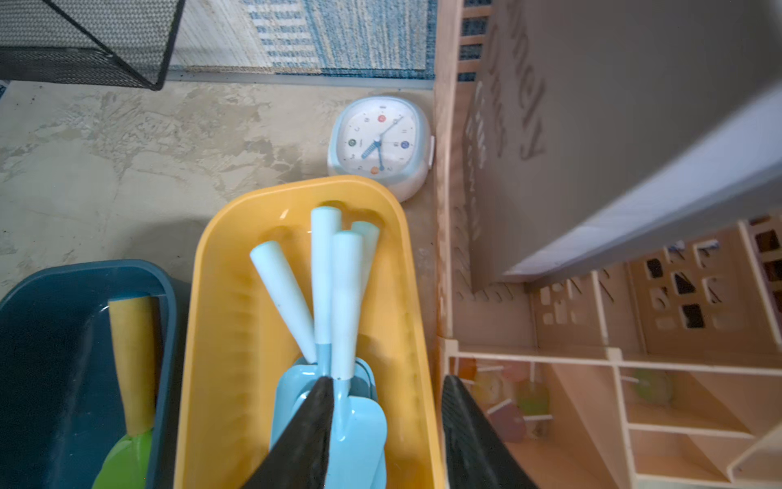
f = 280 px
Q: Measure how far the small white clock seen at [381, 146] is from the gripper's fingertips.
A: ~218 millimeters.
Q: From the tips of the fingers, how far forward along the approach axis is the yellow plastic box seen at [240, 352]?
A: ~103 millimeters.
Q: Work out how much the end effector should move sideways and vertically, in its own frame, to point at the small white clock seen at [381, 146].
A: Left 7 millimeters, up 46 millimeters.
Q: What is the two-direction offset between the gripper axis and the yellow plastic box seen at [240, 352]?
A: Left 123 millimeters, down 91 millimeters.
